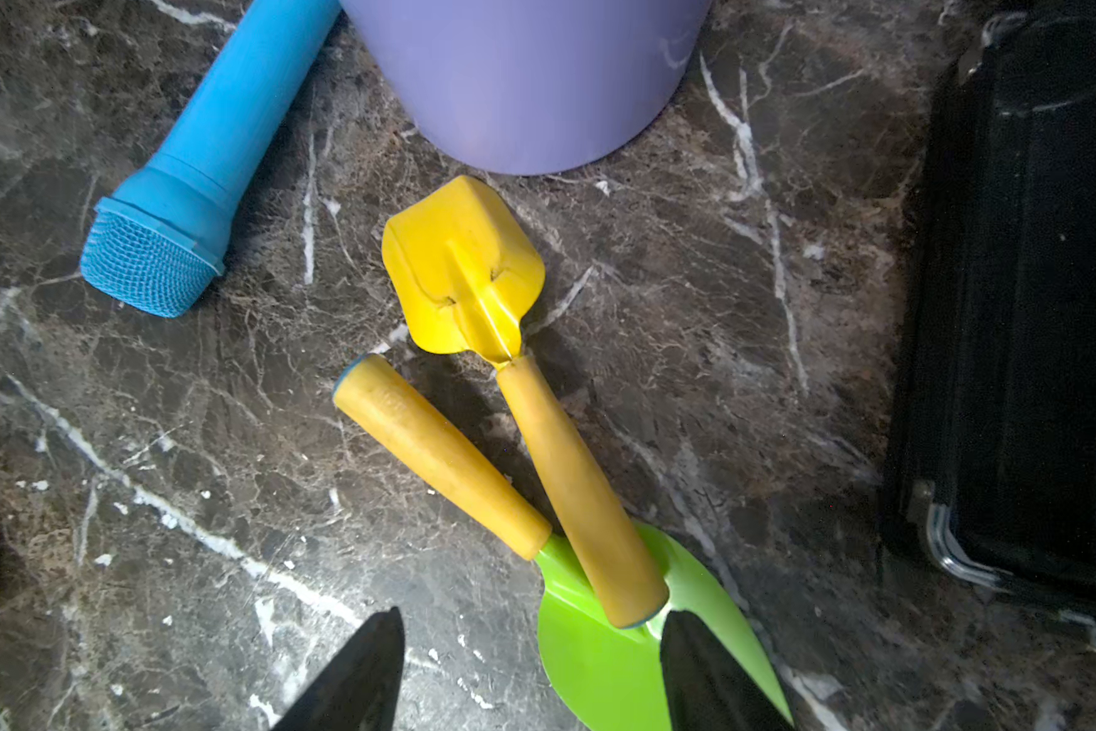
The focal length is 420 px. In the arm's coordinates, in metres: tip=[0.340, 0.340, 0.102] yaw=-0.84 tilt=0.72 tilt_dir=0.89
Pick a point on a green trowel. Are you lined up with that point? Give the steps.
Green trowel: at (589, 644)
Where the gripper would land, going straight down: (556, 573)
Offset right in the picture ≈ 0.013 m
Offset up in the picture ≈ -0.025 m
Picture right, in the arm's axes = (cos(yaw), sin(yaw)) = (cos(-0.84), sin(-0.84)) = (0.667, -0.745)
Picture up, in the arm's axes = (-sin(yaw), cos(yaw)) = (0.745, 0.667)
Move = offset right * picture right + offset up * picture up = 0.013 * (0.667, -0.745) + (-0.025) * (0.745, 0.667) = (-0.010, -0.026) m
New position = tip + move = (0.340, 0.340) + (-0.010, -0.026) = (0.330, 0.314) m
Length of the move = sqrt((-0.010)^2 + (-0.026)^2) = 0.028 m
Lined up (within 0.02 m)? 0.028 >= 0.02, so no
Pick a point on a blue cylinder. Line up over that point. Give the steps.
Blue cylinder: at (204, 149)
Where the gripper would land, going straight down: (556, 573)
Offset right in the picture ≈ -0.161 m
Offset up in the picture ≈ 0.174 m
Picture right, in the arm's axes = (cos(yaw), sin(yaw)) = (cos(-0.84), sin(-0.84)) = (0.667, -0.745)
Picture up, in the arm's axes = (-sin(yaw), cos(yaw)) = (0.745, 0.667)
Move = offset right * picture right + offset up * picture up = -0.161 * (0.667, -0.745) + 0.174 * (0.745, 0.667) = (0.022, 0.236) m
New position = tip + move = (0.340, 0.340) + (0.022, 0.236) = (0.362, 0.576) m
Length of the move = sqrt(0.022^2 + 0.236^2) = 0.237 m
Lined up already (within 0.02 m)? 0.237 >= 0.02, so no
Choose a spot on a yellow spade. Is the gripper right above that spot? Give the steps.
Yellow spade: at (534, 410)
Where the gripper would land, going straight down: (556, 573)
Offset right in the picture ≈ -0.006 m
Offset up in the picture ≈ 0.058 m
Picture right, in the arm's axes = (cos(yaw), sin(yaw)) = (cos(-0.84), sin(-0.84)) = (0.667, -0.745)
Picture up, in the arm's axes = (-sin(yaw), cos(yaw)) = (0.745, 0.667)
Move = offset right * picture right + offset up * picture up = -0.006 * (0.667, -0.745) + 0.058 * (0.745, 0.667) = (0.039, 0.043) m
New position = tip + move = (0.340, 0.340) + (0.039, 0.043) = (0.379, 0.383) m
Length of the move = sqrt(0.039^2 + 0.043^2) = 0.058 m
Lined up (within 0.02 m)? 0.058 >= 0.02, so no
